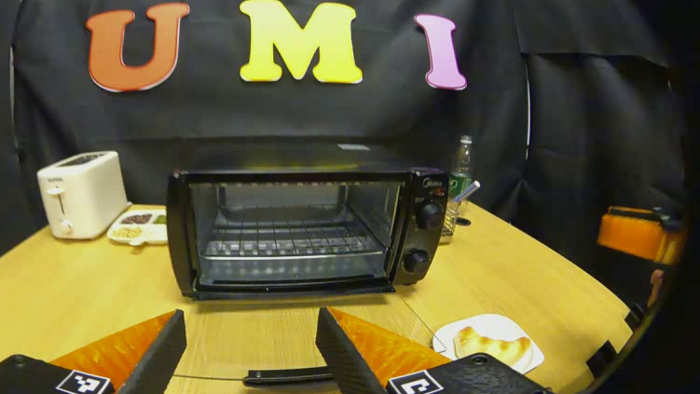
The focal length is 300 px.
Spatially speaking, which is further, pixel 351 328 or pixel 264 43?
pixel 264 43

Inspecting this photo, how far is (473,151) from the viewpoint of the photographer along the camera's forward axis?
0.980 metres

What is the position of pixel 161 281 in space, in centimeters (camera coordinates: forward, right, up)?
(35.1, -26.2, -14.6)

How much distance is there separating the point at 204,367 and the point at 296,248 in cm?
22.8

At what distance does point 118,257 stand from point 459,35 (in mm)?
1182

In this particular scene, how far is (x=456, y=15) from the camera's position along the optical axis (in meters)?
0.819

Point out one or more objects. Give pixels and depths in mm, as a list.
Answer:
- table (55, 292): 243 mm

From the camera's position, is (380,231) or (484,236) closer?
(380,231)

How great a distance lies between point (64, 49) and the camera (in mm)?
434

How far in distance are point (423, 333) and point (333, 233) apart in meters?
0.237

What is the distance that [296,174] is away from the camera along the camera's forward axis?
31.2 centimetres

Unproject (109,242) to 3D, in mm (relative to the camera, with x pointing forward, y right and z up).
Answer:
(408, -430, -104)

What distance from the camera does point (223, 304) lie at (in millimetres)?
340

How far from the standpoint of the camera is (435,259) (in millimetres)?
522

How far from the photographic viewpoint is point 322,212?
1.823 ft

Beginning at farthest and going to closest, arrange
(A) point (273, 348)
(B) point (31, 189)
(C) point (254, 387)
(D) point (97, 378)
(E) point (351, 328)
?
(B) point (31, 189), (A) point (273, 348), (C) point (254, 387), (E) point (351, 328), (D) point (97, 378)

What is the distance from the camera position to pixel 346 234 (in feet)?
1.578

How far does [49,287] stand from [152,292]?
176 millimetres
